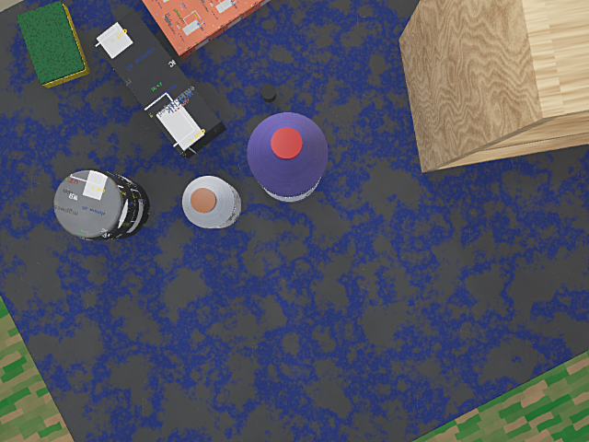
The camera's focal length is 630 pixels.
<question>Would you say the sponge @ [52, 44] lies more than 140 cm from where the camera is? Answer yes or no.</question>
<answer>No</answer>
<question>What depth does the camera see the jar @ [100, 205] at? Measure in cm. A rough figure will do.</question>
<answer>77 cm.</answer>
<question>the camera and the bottle @ [211, 203] more than 110 cm apart? Answer yes or no.</question>
<answer>No</answer>
<question>Depth to the box @ [159, 85], please. Measure in cm. A rough figure will do.</question>
<answer>I'd estimate 85 cm.</answer>
<question>For this image, is the spot at pixel [465, 238] less than 200 cm away from the camera? Answer yes or no.</question>
<answer>Yes</answer>
<question>I'd like the distance from the camera to the spot at pixel [195, 386]. Measure in cm. A rough figure will do.</question>
<answer>91 cm.</answer>
